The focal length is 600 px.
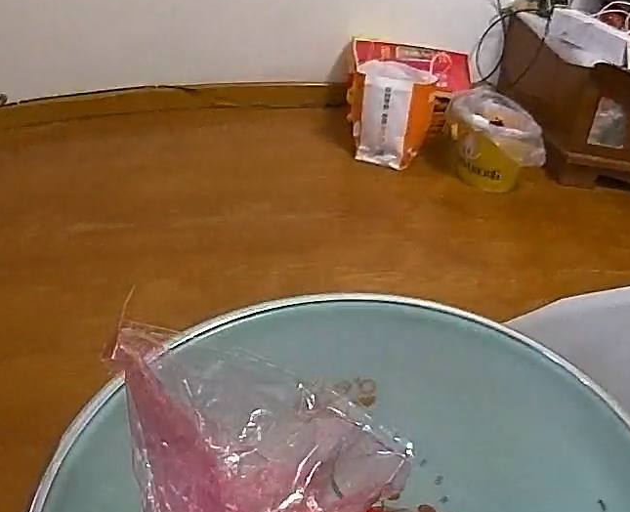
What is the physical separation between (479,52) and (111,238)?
1337 mm

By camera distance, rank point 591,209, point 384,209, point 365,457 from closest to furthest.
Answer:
point 365,457 → point 384,209 → point 591,209

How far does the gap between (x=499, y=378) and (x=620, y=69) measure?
61.81 inches

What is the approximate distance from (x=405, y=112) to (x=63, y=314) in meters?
0.971

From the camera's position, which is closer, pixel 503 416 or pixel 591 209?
pixel 503 416

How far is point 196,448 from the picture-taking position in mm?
122

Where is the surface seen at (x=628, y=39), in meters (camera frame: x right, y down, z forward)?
(0.861, -0.631, 1.420)

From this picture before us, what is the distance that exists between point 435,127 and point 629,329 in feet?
4.642

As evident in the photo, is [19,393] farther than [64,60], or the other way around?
[64,60]

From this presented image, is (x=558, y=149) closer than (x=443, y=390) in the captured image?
No

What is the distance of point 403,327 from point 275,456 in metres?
0.125

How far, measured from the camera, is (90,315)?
109.3 centimetres

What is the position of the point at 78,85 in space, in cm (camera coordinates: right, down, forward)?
(-71.2, -56.9, 176.0)

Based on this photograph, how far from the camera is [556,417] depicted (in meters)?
0.225

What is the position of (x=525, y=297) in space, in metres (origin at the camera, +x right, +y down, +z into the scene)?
(0.459, 0.072, 1.263)

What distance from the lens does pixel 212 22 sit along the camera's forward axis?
1.725m

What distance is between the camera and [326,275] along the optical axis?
4.100 ft

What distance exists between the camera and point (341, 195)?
1494 millimetres

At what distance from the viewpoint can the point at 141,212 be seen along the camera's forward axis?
1.378 m

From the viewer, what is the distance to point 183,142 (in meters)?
1.664

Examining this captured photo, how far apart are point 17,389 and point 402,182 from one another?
1068mm

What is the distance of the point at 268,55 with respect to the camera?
182.7cm

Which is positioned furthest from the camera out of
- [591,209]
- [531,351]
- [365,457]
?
[591,209]
